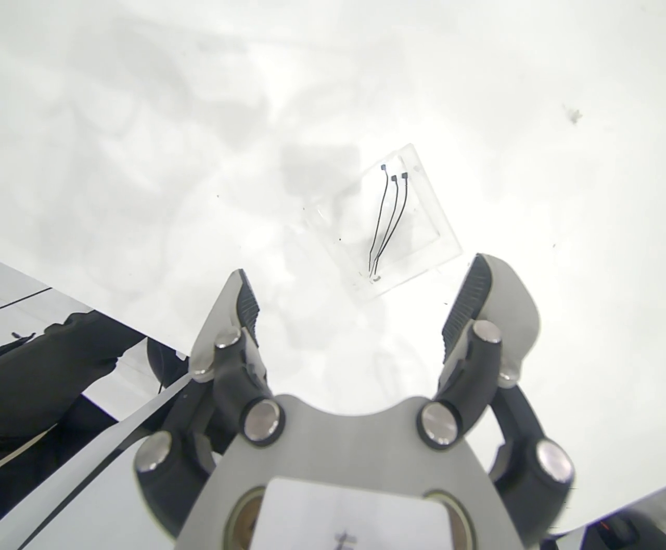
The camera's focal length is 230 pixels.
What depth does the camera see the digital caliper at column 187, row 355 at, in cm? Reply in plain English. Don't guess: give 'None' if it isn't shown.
None
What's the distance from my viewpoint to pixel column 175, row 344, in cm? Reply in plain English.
From the viewpoint of this photo, pixel column 175, row 344 is 26.3 cm away.
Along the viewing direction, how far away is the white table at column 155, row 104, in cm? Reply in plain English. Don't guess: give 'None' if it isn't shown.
The distance between the lens and the white table at column 155, row 104 is 18.6 cm.
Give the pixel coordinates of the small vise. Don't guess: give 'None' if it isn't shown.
None
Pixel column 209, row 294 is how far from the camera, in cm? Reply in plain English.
From the viewpoint of this photo, pixel column 209, row 294 is 24.0 cm away.
